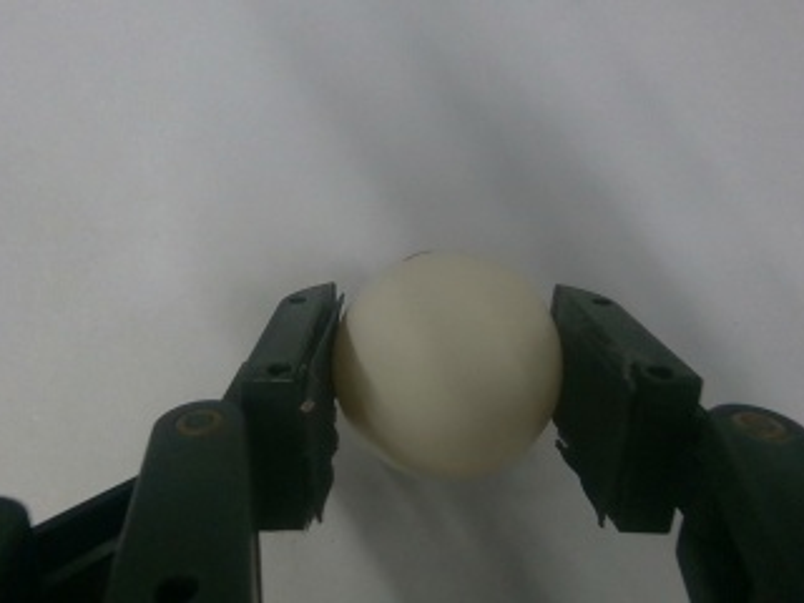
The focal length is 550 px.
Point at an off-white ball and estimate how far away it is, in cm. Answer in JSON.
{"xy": [445, 345], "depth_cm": 7.0}
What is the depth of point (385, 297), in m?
0.07
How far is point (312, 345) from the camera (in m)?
0.07
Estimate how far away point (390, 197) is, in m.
0.13
